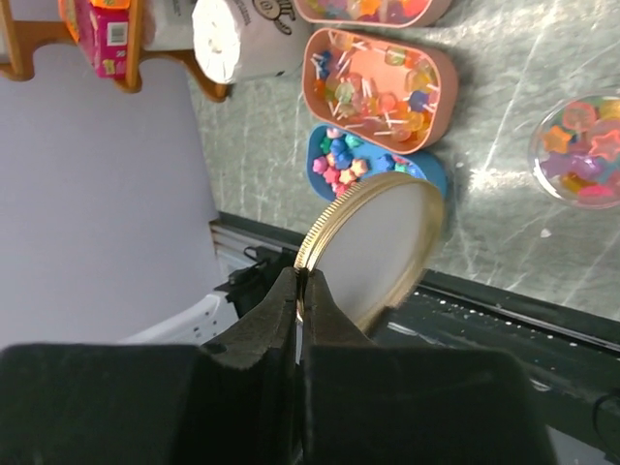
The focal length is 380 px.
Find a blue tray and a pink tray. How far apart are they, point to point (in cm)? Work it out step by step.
Blue tray: at (424, 167), depth ≈ 39.4 cm
Pink tray: at (366, 63), depth ≈ 43.8 cm
Offset across the image ≈ 13.8 cm
Depth offset = 43.8 - 39.4 = 4.4 cm
Total distance = √(offset across the image² + depth offset²) = √(13.8² + 4.4²) = 14.5 cm
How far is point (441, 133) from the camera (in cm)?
38.9
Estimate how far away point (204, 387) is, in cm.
3.6
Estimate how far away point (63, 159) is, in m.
0.683
